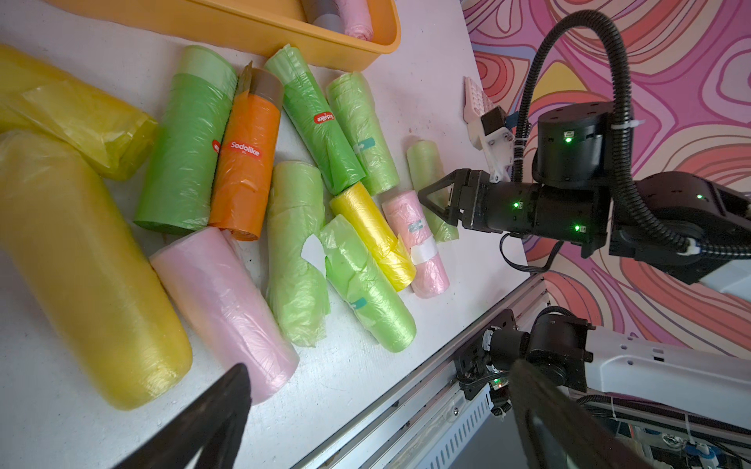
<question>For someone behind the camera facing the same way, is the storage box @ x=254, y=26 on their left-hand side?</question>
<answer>yes</answer>
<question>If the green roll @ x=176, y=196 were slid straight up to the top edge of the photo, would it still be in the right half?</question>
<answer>no</answer>
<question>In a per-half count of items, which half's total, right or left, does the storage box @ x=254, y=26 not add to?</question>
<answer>right</answer>
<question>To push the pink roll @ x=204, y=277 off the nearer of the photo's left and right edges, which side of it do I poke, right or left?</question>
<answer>right</answer>
